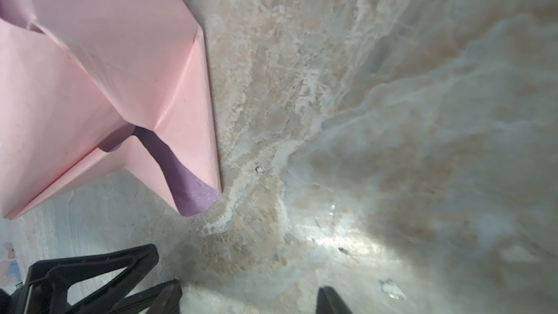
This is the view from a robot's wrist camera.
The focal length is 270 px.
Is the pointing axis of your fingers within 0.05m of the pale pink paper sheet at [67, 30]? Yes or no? no
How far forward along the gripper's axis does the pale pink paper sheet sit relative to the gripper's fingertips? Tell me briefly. About 0.049m.
